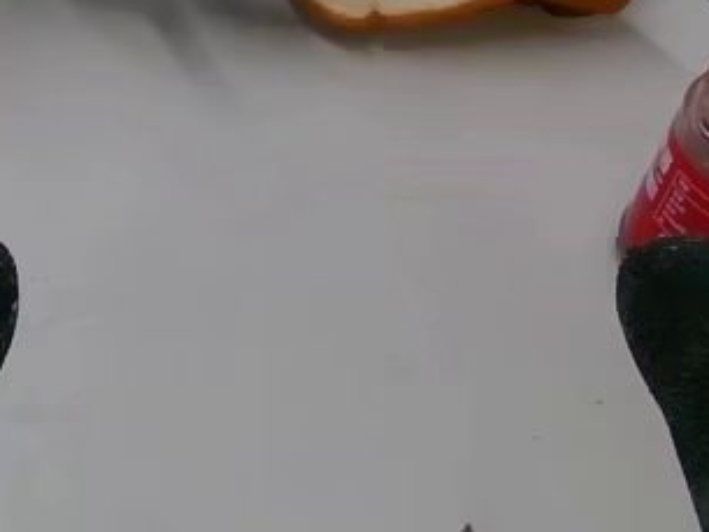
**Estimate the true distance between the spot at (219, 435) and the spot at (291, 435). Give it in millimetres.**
about 19 millimetres

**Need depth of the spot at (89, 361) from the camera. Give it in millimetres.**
about 251 millimetres

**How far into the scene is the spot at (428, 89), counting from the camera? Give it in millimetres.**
about 344 millimetres

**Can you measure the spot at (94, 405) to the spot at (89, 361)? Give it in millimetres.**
about 14 millimetres

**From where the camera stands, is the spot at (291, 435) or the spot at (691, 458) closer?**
the spot at (691, 458)

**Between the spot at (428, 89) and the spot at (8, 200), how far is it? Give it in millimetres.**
about 157 millimetres

